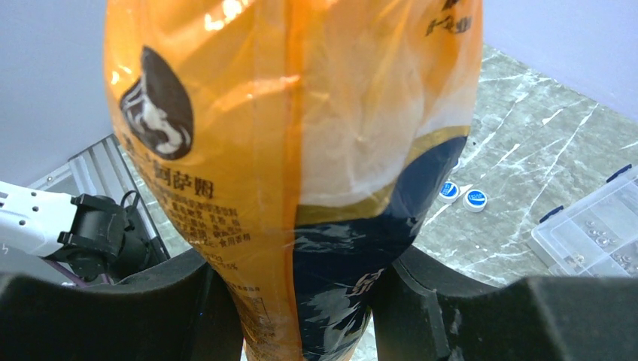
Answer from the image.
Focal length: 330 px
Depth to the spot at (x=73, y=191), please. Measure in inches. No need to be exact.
24 in, roughly.

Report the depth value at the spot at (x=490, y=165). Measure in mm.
511 mm or so.

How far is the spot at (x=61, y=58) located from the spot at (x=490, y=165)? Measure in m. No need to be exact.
Straight line: 0.71 m.

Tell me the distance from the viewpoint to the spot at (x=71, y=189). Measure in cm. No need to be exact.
The spot at (x=71, y=189) sits about 61 cm away.

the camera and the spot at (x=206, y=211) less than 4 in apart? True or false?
True.

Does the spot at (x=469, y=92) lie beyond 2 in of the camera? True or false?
True.

